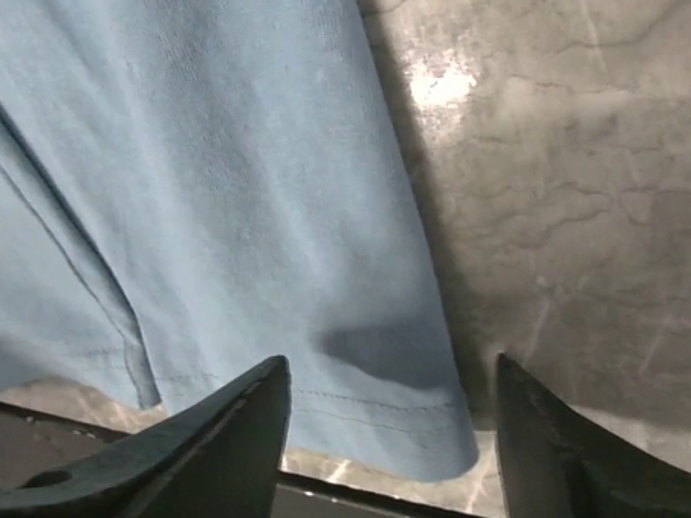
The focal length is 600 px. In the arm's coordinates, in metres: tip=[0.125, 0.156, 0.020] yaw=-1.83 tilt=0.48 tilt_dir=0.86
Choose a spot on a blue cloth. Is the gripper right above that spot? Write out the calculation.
Blue cloth: at (162, 194)
Where the gripper would land: (391, 371)
Error right in the image: about -0.063 m
Error up in the image: about 0.035 m
Image right, in the arm's axes = (cos(yaw), sin(yaw)) = (cos(-1.83), sin(-1.83)) = (-0.256, -0.967)
Image up, in the arm's axes = (-sin(yaw), cos(yaw)) = (0.967, -0.256)
Move = error right * image right + error up * image up = -0.063 * (-0.256, -0.967) + 0.035 * (0.967, -0.256) = (0.050, 0.052) m
Target = tip + move = (0.125, 0.156) + (0.050, 0.052) = (0.175, 0.208) m
Length of the move = sqrt(0.050^2 + 0.052^2) = 0.072 m
Lined up (within 0.02 m)? 0.072 >= 0.02, so no
